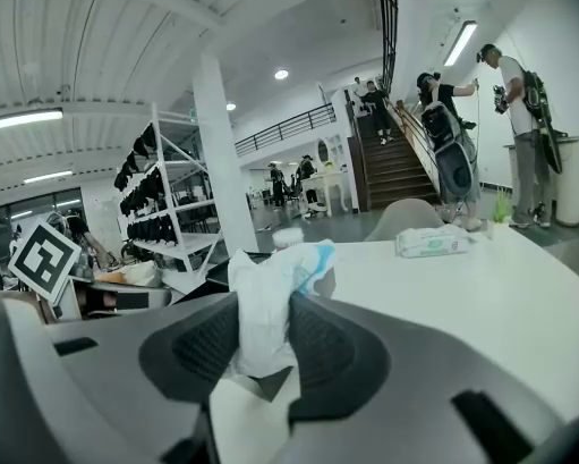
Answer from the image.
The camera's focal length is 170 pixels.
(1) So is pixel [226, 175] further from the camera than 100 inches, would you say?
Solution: No
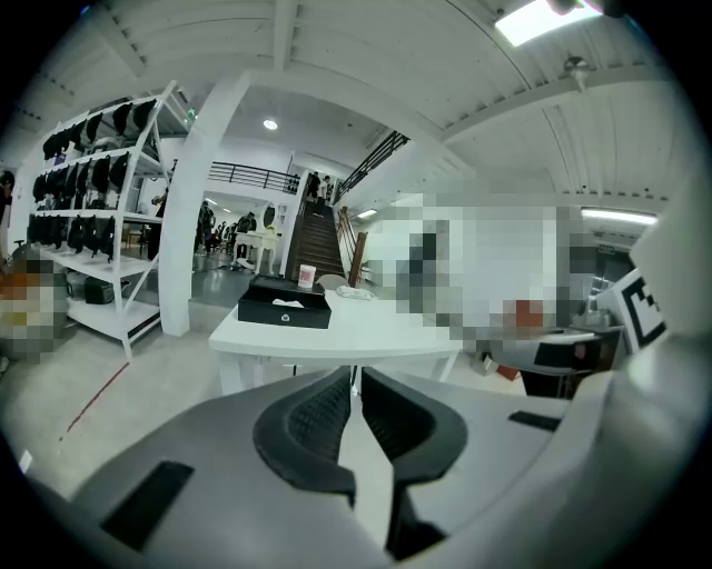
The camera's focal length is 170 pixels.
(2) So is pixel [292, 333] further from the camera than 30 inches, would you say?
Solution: No
